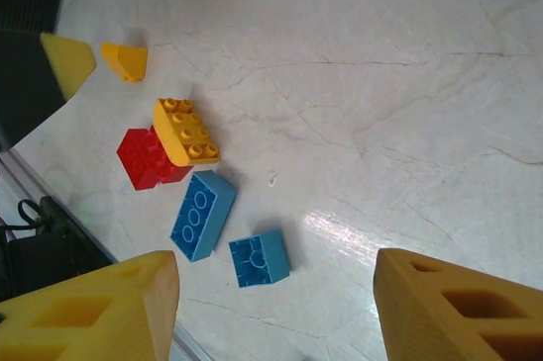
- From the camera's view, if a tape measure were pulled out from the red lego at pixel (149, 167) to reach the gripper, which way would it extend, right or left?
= right
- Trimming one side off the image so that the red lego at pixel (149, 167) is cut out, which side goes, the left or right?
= left
